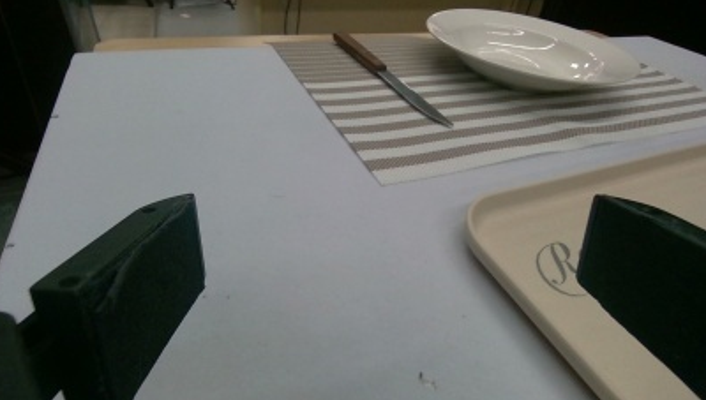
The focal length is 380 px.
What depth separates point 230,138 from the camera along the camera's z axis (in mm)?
257

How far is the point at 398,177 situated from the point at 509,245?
78 mm

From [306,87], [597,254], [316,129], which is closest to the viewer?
[597,254]

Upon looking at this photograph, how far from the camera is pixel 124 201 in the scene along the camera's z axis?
201mm

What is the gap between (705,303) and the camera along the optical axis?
0.219 feet

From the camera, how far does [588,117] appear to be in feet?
1.158

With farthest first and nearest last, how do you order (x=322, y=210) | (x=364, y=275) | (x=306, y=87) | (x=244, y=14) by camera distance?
(x=244, y=14)
(x=306, y=87)
(x=322, y=210)
(x=364, y=275)

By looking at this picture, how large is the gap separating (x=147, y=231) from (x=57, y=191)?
179 millimetres

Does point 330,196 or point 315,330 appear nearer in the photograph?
point 315,330

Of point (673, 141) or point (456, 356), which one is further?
point (673, 141)

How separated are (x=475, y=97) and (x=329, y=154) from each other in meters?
0.176

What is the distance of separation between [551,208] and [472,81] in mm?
199

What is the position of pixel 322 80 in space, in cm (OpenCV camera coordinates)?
(-2.8, -10.9, 34.7)

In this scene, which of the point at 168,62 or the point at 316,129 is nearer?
the point at 316,129

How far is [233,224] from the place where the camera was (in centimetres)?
19.7

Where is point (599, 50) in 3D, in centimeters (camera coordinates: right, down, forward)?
(26.9, -16.4, 41.8)

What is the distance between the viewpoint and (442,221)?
0.217 meters

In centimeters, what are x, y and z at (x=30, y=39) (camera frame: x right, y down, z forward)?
(-88.3, -44.0, 103.7)

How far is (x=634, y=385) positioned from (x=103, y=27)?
2748 mm

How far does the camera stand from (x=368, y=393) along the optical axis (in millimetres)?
139

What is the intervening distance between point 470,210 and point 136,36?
2.482 m

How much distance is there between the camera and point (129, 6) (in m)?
2.498

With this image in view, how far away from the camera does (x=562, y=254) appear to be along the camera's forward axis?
202mm
